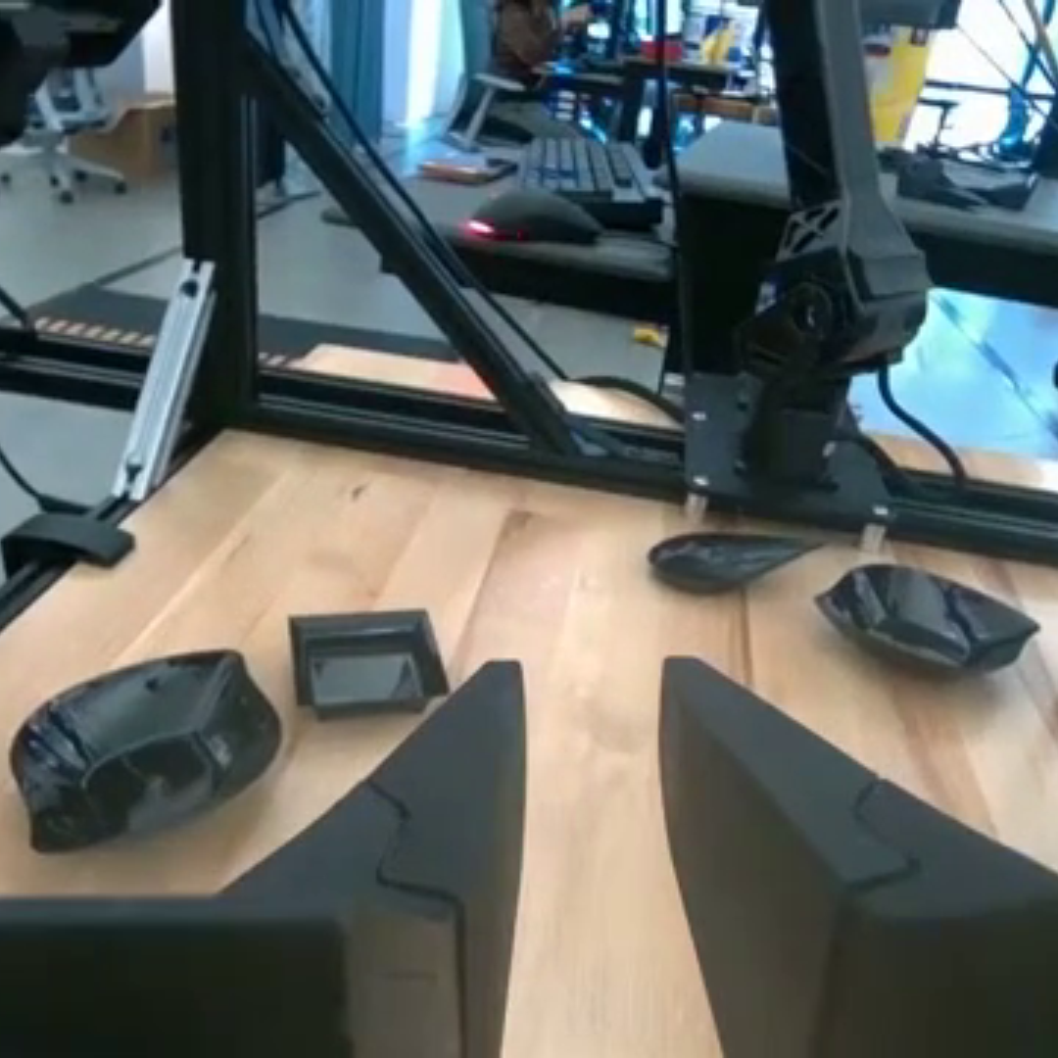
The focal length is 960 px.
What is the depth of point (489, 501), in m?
0.574
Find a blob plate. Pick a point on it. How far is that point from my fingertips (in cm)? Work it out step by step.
Where the fingertips would meet: at (601, 699), depth ≈ 10.9 cm
Blob plate: at (151, 736), depth ≈ 33.8 cm
Forward = object depth − fingertip depth = 33.8 − 10.9 = 22.9 cm
Right of the fingertips ≈ -13.7 cm
Down from the fingertips ≈ 5.2 cm
Total distance = √(forward² + right² + down²) = √(22.9² + (-13.7)² + 5.2²) = 27.2 cm
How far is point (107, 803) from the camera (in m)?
0.316
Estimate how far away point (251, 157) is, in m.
0.546
